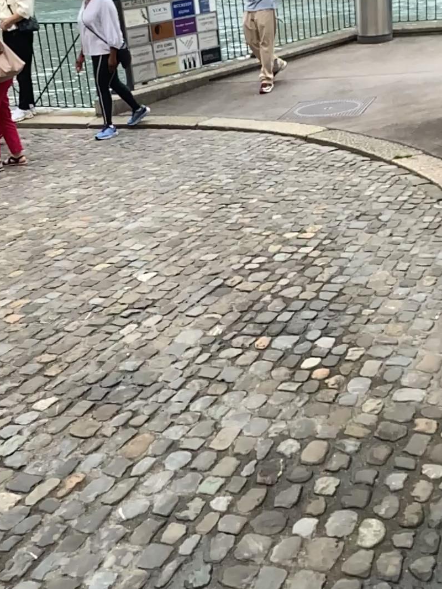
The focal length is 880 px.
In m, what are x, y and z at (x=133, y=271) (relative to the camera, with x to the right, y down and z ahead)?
(-0.46, -0.12, 4.67)

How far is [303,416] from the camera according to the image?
3.10 metres

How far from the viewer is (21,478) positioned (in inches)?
114

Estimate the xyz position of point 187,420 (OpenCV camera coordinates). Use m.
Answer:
(-0.12, 0.44, 3.15)

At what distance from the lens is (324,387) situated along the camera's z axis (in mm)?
3290

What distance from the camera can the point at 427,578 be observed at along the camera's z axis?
2285 millimetres

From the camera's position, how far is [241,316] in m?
3.97

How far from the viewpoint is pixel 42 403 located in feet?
11.1

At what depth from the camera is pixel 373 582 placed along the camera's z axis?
2.29 metres

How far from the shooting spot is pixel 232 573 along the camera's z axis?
2378mm

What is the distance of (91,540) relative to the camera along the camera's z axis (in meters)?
2.56
